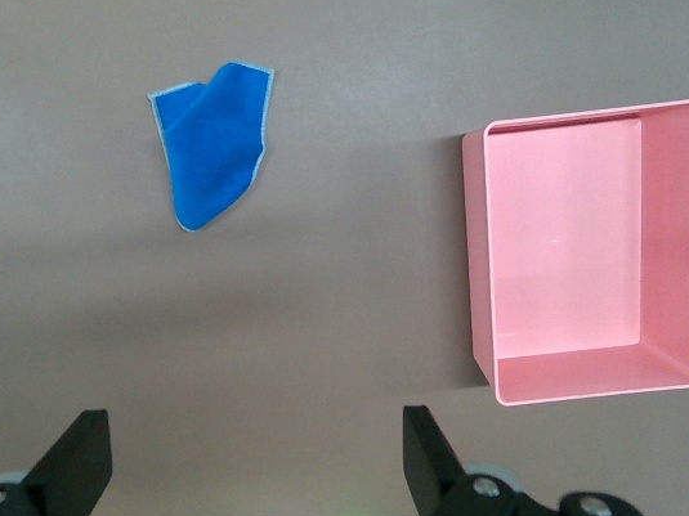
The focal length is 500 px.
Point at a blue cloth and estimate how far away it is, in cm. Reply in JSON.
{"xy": [209, 122], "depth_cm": 61.5}
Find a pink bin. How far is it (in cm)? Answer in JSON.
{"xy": [585, 200], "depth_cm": 63.1}
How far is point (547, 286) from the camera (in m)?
0.65
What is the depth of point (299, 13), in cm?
59.8
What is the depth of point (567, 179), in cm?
62.7
